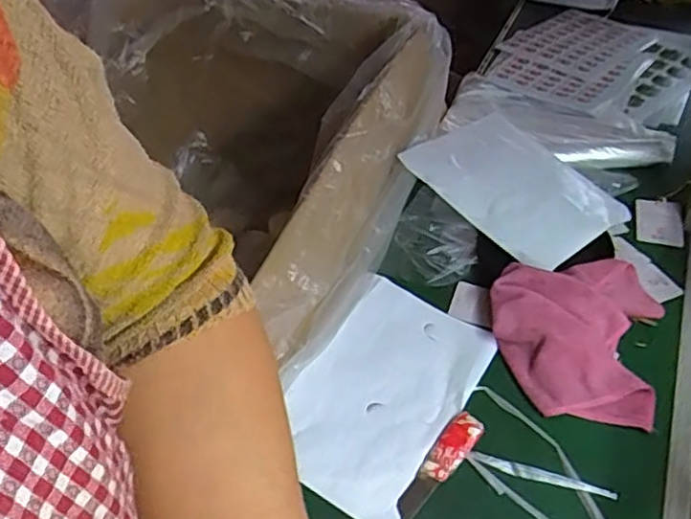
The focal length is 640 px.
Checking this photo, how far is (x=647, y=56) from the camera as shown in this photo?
106.5 cm

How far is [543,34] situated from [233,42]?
523 millimetres

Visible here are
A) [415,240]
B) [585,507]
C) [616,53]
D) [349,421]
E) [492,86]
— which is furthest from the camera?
[616,53]

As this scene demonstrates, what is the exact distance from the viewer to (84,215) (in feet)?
0.817

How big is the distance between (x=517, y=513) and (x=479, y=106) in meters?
0.593

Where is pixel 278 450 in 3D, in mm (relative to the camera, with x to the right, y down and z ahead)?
(-31, 90, 301)

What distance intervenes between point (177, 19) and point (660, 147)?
69.5 cm

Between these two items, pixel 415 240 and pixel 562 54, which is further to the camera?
pixel 562 54

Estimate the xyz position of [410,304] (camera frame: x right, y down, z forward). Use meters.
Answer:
(0.068, 0.048, 0.670)

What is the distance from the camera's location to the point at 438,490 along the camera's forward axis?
526 millimetres

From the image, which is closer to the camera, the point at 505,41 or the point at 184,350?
the point at 184,350

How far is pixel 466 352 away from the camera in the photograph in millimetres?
623

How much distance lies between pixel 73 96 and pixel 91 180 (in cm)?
3.4

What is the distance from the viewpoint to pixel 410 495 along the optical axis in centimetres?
52.2

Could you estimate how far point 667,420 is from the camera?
1.846 feet

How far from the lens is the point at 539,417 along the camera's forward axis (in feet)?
1.889

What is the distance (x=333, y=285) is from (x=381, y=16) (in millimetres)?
469

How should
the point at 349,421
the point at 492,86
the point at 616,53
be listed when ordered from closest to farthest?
the point at 349,421 → the point at 492,86 → the point at 616,53

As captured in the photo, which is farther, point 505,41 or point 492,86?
point 505,41

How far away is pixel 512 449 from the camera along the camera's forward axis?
0.549m

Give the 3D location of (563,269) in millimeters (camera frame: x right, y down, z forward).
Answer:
(226, 10, 664)

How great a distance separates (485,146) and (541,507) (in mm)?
440

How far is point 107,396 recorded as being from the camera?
25.1 cm
